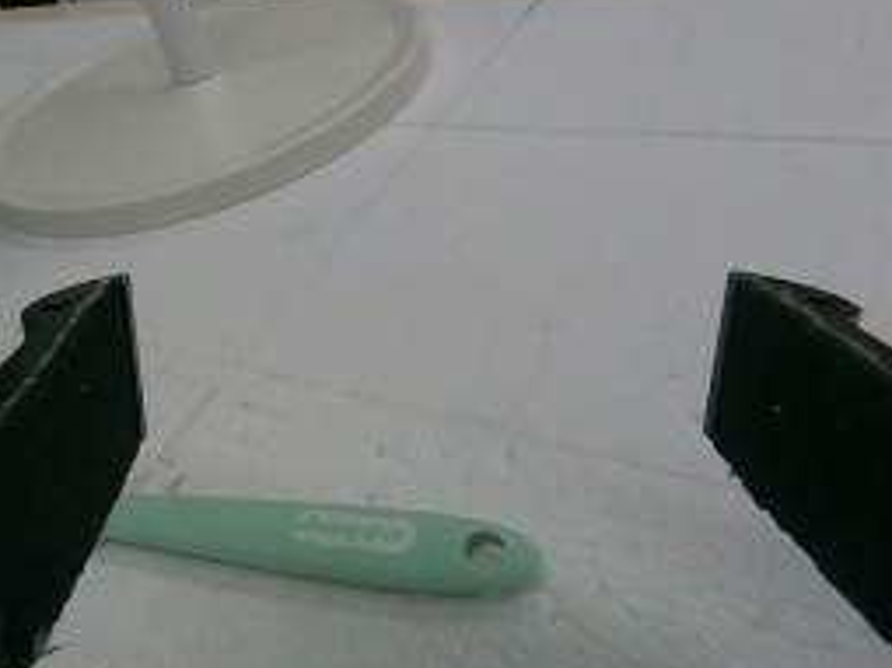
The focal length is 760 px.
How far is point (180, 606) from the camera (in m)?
0.15
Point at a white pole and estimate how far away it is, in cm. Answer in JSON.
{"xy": [159, 1], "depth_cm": 31.3}
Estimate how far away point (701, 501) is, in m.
0.14
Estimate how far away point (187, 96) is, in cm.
32.5
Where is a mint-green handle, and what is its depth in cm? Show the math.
Position in the image: (404, 550)
Opposite edges: (317, 579), (324, 506)
Apparent size = sqrt((324 - 317)^2 + (579 - 506)^2) = 73 px
Physical size: about 1.3 cm
Depth = focal length * physical size / apparent size = 760 * 1.3 / 73 = 13.5 cm
